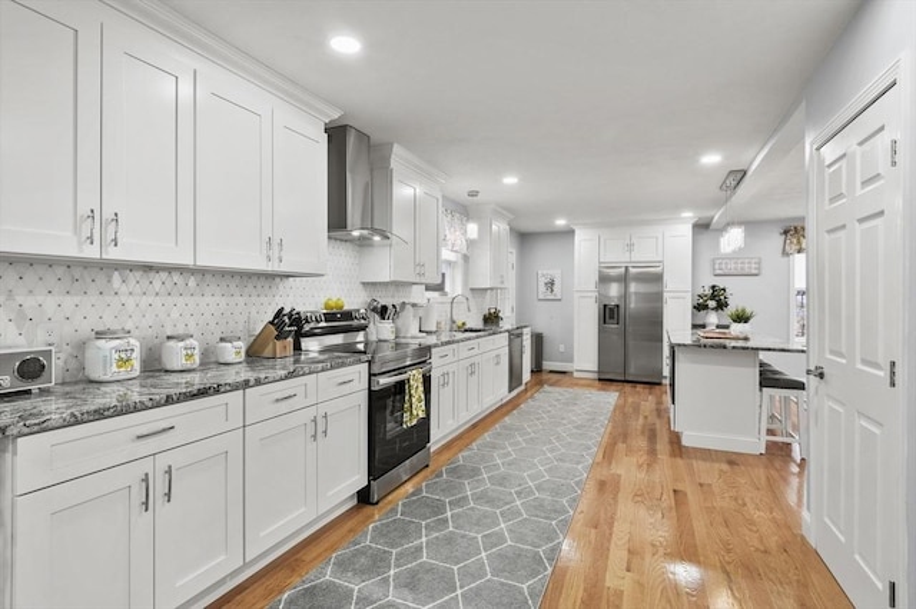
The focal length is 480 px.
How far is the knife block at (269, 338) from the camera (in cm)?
280.3
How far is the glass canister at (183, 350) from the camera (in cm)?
225.2
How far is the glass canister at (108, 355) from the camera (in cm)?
195.5
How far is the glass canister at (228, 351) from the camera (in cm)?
253.7
